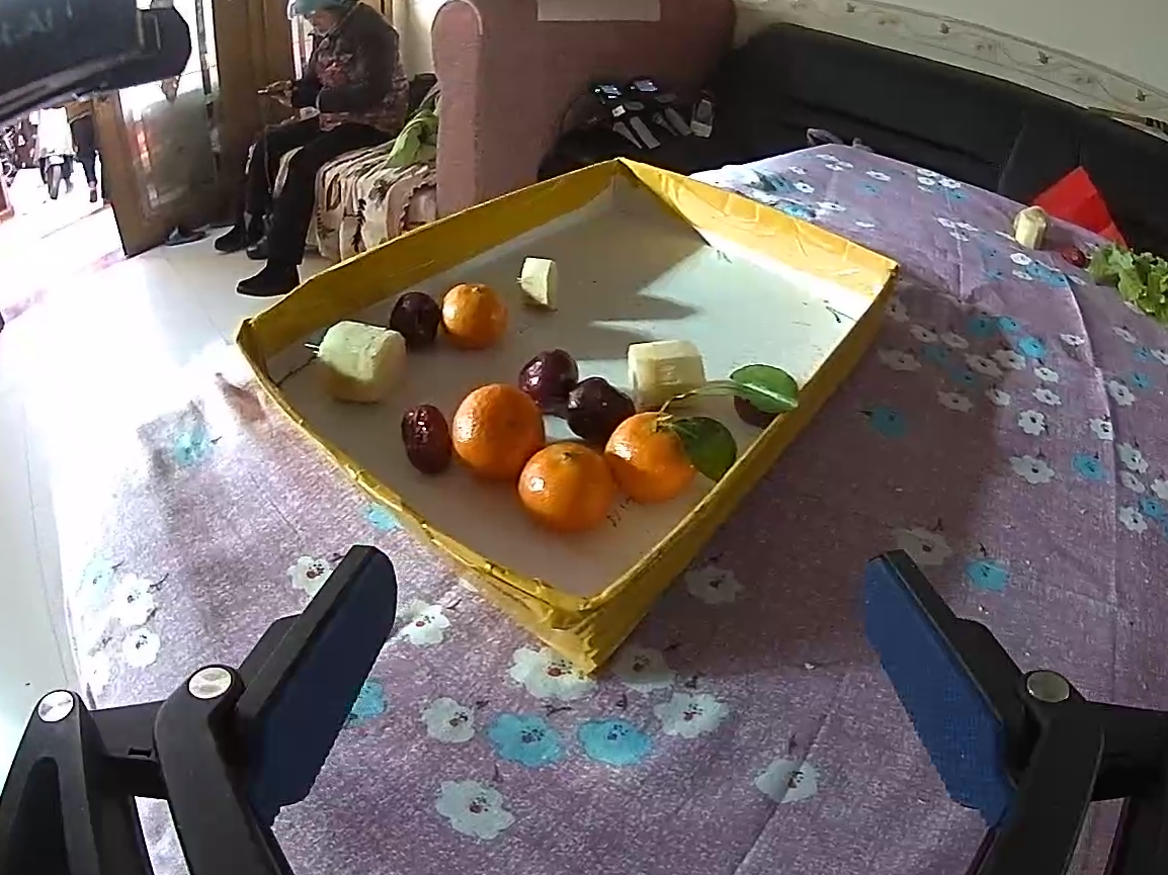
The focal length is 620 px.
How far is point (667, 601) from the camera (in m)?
0.213
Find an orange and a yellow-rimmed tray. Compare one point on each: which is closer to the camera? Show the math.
Orange: pixel (566, 488), depth ≈ 21.8 cm
Yellow-rimmed tray: pixel (656, 255), depth ≈ 42.0 cm
Comparison: 21.8 < 42.0
Answer: orange
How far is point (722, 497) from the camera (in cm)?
21.3
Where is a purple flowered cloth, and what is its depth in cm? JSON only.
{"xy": [729, 816], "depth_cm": 14.8}
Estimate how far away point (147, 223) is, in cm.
224.5
